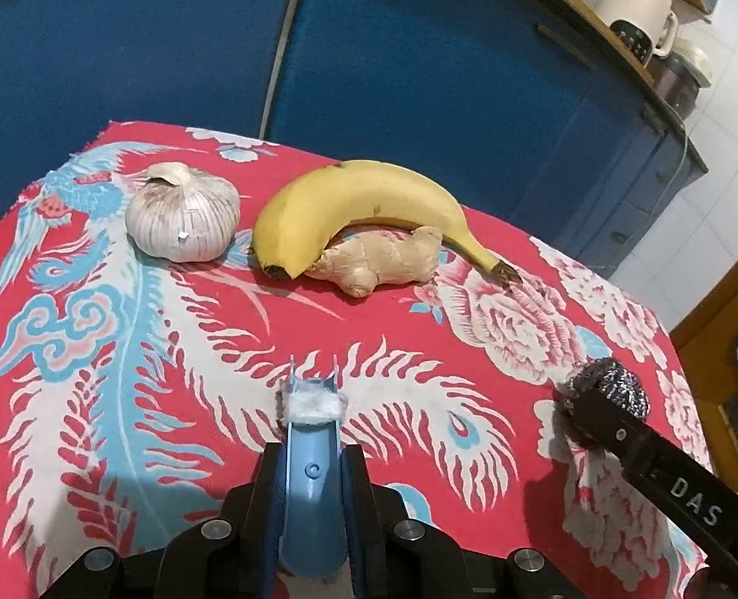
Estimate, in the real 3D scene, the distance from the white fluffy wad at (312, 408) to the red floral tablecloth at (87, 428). Close to 0.081 m.
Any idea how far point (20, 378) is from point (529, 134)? Estimated: 0.649 m.
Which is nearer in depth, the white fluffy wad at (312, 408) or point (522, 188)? I'd say the white fluffy wad at (312, 408).
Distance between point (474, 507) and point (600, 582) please Around 0.089 m.
